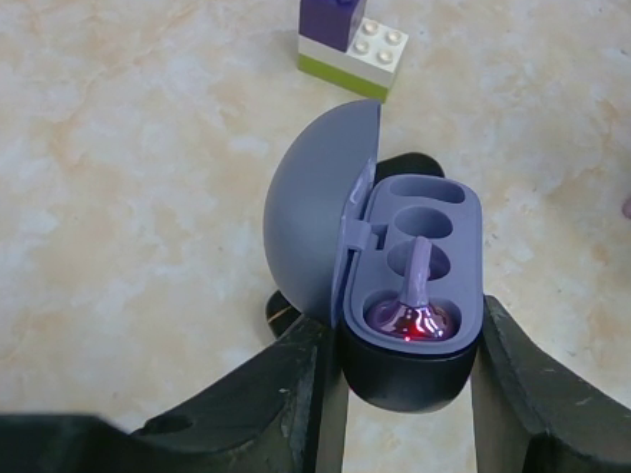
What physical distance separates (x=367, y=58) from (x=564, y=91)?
0.155 metres

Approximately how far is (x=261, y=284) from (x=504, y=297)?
0.150 metres

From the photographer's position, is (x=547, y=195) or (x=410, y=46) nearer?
(x=547, y=195)

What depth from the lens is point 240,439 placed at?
0.067 metres

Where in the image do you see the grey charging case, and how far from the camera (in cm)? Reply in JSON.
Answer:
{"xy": [415, 264], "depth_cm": 12.2}

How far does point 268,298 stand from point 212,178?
90mm

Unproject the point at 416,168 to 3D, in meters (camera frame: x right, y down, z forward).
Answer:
(0.064, -0.042, 0.381)

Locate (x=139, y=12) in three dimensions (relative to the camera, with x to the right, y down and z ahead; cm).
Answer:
(-11.7, -15.2, 43.8)

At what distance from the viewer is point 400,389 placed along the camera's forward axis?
0.119 m

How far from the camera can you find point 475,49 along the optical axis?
1.446 ft

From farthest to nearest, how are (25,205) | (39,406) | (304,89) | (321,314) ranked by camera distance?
(304,89)
(25,205)
(39,406)
(321,314)

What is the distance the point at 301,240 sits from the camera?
0.433ft

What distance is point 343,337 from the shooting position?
12.3 cm

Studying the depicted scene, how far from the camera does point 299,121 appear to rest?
0.416 meters

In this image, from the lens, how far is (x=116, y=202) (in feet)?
1.287

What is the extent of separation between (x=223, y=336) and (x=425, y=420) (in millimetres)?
126

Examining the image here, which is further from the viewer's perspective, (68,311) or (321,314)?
(68,311)

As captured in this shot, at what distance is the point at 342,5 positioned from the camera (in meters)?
0.353
